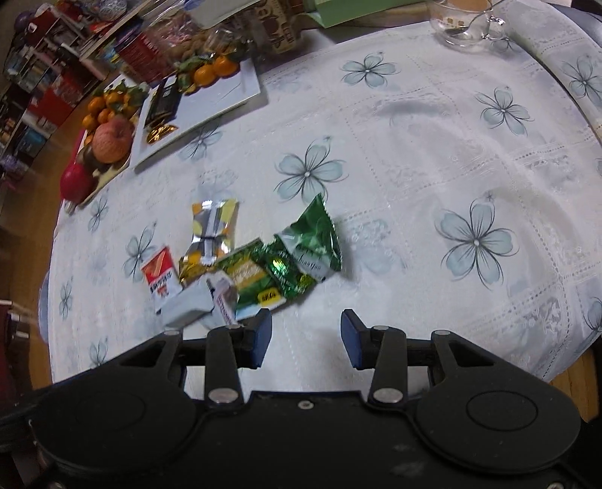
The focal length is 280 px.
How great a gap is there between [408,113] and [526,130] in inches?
5.70

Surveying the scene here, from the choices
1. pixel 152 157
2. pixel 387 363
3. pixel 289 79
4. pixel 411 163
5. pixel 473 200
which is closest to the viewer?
pixel 387 363

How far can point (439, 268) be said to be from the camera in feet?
0.722

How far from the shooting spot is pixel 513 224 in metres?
0.206

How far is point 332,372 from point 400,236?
132mm

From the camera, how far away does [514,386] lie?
0.163 feet

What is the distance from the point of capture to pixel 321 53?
35.1cm

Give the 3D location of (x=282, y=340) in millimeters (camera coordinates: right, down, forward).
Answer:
(-23, 84, 242)

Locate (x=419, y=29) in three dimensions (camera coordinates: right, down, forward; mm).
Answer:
(176, -342, 317)

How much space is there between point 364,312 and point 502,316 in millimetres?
123

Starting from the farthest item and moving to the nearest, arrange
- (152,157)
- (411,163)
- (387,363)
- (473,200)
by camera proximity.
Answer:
1. (152,157)
2. (411,163)
3. (473,200)
4. (387,363)

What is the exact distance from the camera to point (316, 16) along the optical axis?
1.095 feet

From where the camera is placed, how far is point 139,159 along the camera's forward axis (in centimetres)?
37.4

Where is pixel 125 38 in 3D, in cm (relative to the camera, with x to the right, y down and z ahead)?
(-34.8, -39.9, 33.7)

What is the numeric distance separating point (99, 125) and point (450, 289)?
0.725m

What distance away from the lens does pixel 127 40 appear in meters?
0.342

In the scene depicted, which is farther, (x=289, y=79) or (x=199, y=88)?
(x=199, y=88)

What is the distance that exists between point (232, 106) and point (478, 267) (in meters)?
0.348

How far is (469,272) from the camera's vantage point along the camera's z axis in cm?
21.0

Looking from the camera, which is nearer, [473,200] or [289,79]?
[473,200]

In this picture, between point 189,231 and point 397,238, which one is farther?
point 189,231

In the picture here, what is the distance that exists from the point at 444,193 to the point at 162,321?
1.023ft

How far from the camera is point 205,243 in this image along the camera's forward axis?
0.276 m
